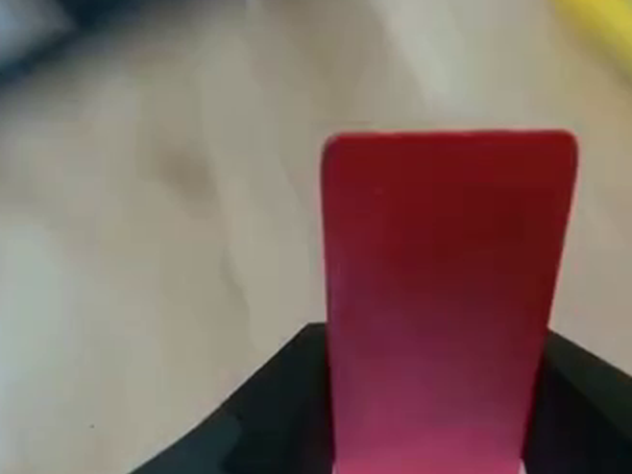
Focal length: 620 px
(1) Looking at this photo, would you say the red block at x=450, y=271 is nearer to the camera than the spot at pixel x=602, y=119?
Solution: Yes
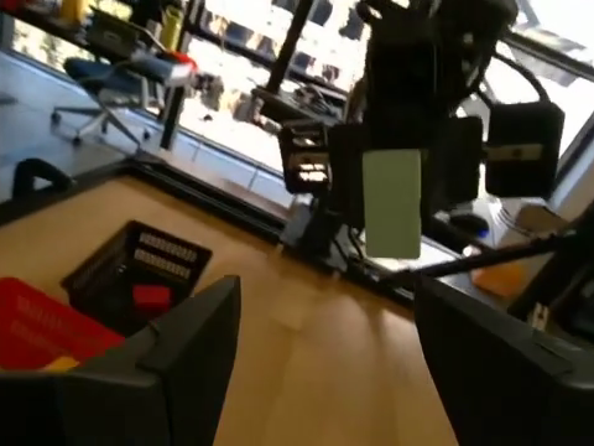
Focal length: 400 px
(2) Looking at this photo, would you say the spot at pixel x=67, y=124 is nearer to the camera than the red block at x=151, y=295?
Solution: No
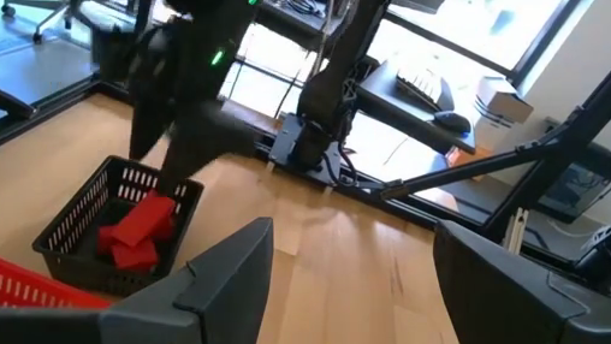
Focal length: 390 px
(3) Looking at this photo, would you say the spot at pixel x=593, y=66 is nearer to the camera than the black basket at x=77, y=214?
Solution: No
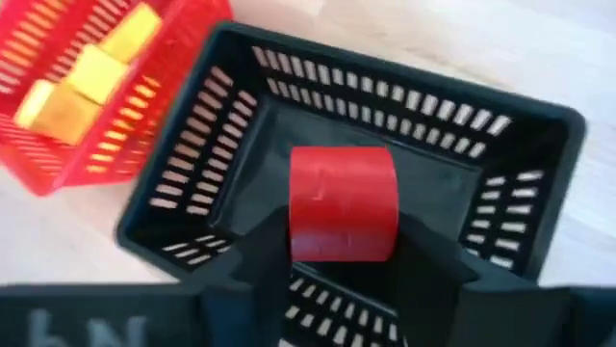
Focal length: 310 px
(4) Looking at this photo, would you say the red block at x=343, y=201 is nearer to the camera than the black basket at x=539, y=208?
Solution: Yes
